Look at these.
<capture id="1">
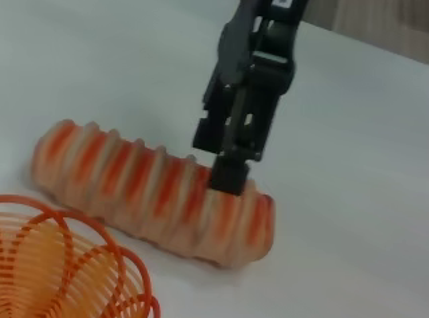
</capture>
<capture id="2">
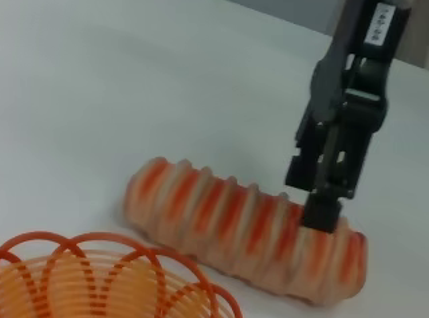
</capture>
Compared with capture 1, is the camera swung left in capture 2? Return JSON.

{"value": "yes"}

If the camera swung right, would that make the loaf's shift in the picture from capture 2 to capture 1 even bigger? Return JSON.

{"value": "yes"}

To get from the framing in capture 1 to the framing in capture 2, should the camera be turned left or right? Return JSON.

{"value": "left"}

